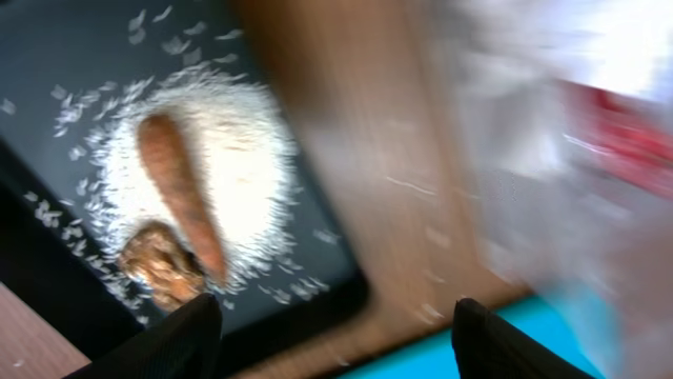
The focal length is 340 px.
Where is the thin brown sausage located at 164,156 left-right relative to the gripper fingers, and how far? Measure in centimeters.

10.5 to the left

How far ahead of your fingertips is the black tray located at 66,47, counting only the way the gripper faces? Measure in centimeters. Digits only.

13.0

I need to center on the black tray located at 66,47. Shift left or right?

left

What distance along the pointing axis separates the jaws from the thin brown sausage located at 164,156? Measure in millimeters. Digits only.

124

